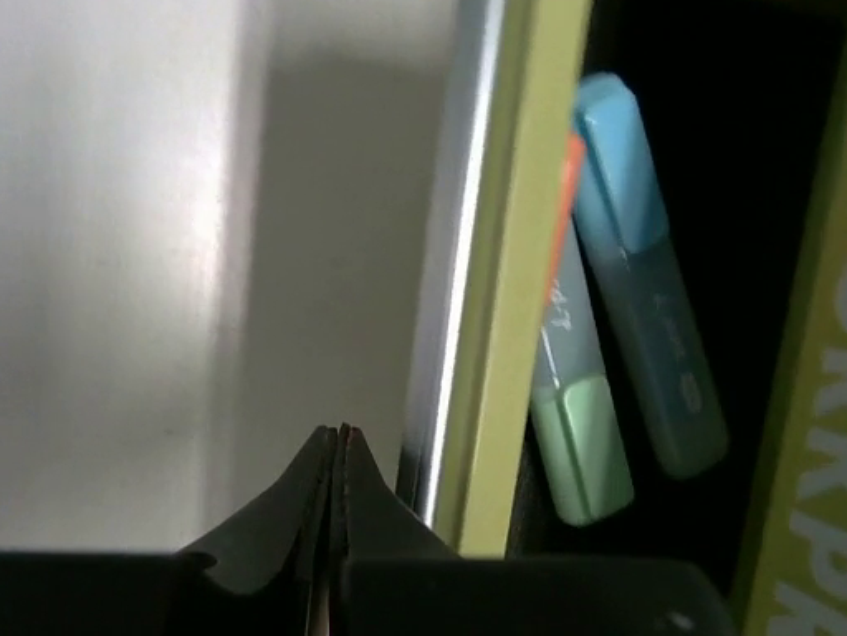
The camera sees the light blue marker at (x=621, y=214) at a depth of 165 mm.
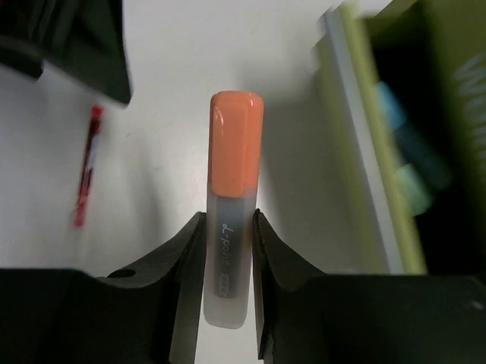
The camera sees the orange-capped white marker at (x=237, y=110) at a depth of 126 mm.
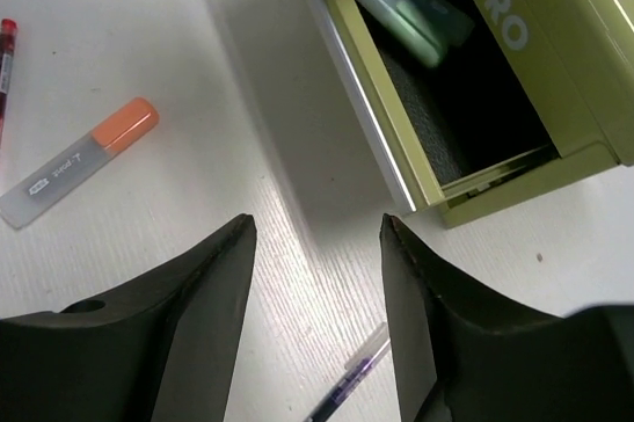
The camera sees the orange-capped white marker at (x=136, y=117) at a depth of 321 mm.
